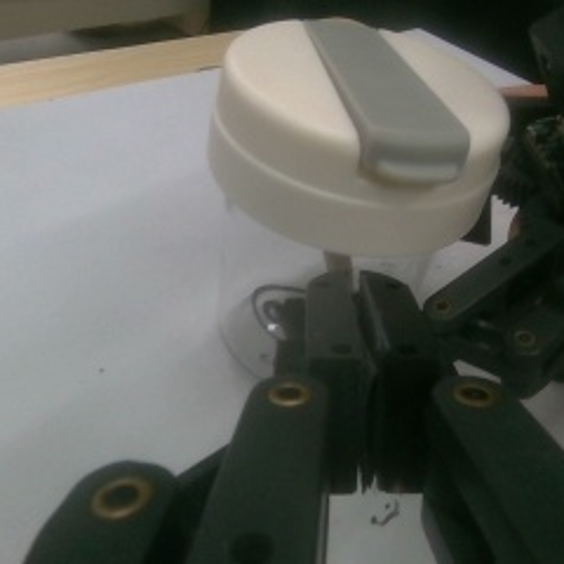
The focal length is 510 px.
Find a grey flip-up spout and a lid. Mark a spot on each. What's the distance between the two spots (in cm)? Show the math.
Grey flip-up spout: at (412, 132), depth ≈ 11.0 cm
Lid: at (360, 123), depth ≈ 11.2 cm
Gap across the image ≈ 1.1 cm
Depth gap = 11.2 - 11.0 = 0.2 cm
Total distance = √(gap across the image² + depth gap²) = √(1.1² + 0.2²) = 1.1 cm
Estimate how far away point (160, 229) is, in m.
0.251
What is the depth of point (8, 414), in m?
0.173
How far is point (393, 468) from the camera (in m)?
0.081
